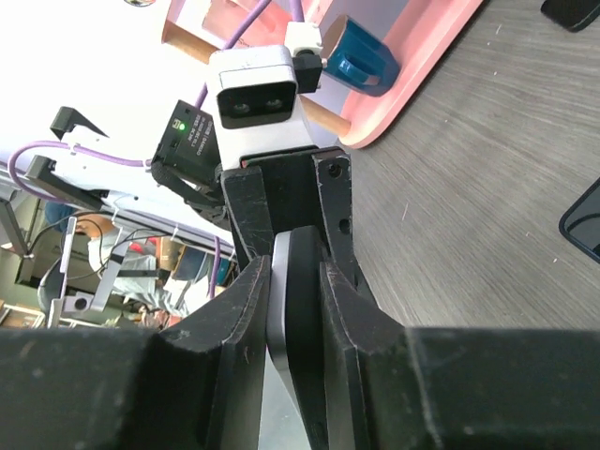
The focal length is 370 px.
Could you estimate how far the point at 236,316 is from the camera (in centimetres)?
8.7

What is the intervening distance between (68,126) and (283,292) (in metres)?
0.401

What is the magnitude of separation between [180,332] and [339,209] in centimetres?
14.6

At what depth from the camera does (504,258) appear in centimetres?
32.1

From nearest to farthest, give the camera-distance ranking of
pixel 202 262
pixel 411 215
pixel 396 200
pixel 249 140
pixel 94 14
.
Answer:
pixel 249 140
pixel 411 215
pixel 396 200
pixel 94 14
pixel 202 262

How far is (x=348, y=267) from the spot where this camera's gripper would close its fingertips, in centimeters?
6.5

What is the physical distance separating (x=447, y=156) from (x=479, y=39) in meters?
0.163

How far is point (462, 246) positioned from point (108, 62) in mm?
623

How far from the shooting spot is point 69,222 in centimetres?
67.8

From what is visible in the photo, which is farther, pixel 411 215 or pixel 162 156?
pixel 411 215

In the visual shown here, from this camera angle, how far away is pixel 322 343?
126 mm

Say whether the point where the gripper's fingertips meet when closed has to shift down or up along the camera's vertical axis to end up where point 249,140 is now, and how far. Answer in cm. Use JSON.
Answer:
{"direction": "up", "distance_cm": 6.8}

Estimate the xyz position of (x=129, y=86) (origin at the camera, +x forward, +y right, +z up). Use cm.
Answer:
(64.4, -30.4, 24.4)

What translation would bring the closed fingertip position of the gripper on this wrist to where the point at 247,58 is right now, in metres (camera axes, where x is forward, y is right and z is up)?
(0.033, -0.024, 0.101)

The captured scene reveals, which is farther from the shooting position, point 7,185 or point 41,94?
point 7,185

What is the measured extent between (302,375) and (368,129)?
50.1cm

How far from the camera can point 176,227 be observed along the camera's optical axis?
80.8 centimetres

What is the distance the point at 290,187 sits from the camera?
8.46 inches

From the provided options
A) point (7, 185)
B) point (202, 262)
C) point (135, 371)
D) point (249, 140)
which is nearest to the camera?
point (135, 371)

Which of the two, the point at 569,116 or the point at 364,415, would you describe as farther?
the point at 569,116

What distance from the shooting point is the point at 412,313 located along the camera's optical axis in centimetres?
39.3

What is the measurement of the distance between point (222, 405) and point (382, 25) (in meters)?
0.722

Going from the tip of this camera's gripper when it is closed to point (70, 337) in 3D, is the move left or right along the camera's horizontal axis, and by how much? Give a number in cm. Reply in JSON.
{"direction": "left", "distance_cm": 1.8}

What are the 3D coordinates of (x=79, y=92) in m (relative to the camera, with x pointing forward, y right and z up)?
(0.642, -0.393, 0.234)

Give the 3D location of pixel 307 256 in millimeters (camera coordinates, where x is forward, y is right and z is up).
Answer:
(153, 2, -13)

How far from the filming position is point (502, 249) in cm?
32.6

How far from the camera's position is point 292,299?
0.439ft
